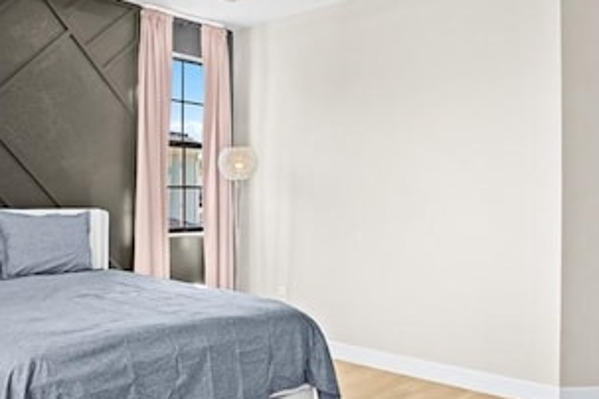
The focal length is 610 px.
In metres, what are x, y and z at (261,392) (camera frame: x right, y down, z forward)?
(-0.17, 0.83, 2.66)

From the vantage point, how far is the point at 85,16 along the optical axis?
15.0ft

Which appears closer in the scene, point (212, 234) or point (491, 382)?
point (491, 382)

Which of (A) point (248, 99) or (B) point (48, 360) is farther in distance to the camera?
(A) point (248, 99)

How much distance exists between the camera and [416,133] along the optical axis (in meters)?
4.52

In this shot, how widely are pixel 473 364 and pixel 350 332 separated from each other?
1.02 meters

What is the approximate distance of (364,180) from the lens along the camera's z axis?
4817mm

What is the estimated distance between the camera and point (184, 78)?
5.51 meters

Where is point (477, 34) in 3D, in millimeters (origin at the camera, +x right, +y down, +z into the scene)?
(1175, -1105, 4211)

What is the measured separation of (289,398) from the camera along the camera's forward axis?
284cm

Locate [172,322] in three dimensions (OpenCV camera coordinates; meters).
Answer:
(-0.51, 0.50, 2.44)

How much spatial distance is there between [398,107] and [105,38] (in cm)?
232

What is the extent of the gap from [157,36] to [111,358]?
139 inches

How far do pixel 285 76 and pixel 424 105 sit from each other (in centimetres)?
139

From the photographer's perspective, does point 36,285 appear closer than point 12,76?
Yes

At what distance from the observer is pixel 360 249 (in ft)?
15.9

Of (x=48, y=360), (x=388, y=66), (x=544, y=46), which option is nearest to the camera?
(x=48, y=360)

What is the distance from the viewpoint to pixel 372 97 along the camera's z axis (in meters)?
4.76

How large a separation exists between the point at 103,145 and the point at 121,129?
0.70 feet

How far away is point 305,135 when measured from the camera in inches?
205

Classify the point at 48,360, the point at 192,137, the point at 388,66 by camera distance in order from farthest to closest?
the point at 192,137 → the point at 388,66 → the point at 48,360

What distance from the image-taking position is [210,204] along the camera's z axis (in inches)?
215

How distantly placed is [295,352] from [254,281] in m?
2.82
